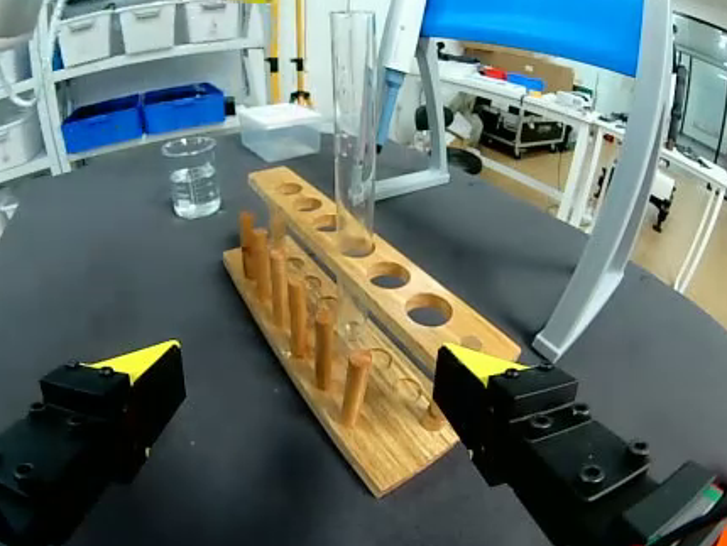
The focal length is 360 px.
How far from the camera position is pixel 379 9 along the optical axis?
2209 mm

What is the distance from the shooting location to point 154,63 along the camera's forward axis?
1596mm

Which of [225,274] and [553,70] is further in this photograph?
[553,70]

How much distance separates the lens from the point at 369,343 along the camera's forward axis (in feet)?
0.781

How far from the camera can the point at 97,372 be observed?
6.2 centimetres

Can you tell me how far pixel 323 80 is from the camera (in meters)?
2.298

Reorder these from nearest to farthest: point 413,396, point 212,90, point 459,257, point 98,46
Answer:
point 413,396 < point 459,257 < point 98,46 < point 212,90

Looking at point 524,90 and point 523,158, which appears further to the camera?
point 523,158

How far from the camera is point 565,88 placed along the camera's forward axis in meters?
2.763

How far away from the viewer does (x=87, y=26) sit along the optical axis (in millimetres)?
903

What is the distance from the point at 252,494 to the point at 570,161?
12.823ft

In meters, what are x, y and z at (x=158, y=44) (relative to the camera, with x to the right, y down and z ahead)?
(-0.902, -1.010, 1.159)

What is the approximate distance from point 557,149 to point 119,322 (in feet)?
13.454

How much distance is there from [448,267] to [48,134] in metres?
1.826

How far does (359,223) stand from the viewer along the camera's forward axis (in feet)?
0.603

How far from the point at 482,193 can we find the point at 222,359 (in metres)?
0.396

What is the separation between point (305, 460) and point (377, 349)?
0.088 metres

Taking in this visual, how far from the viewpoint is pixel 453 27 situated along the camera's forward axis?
0.269m

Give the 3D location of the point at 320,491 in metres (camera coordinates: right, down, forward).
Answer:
(-0.018, 0.119, 0.166)

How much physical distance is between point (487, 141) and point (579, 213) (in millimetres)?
1860

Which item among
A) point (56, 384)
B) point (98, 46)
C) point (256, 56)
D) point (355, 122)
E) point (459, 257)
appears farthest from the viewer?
point (256, 56)

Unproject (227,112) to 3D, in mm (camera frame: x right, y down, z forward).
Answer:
(-713, -847, 1656)

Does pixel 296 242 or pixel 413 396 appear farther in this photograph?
pixel 296 242
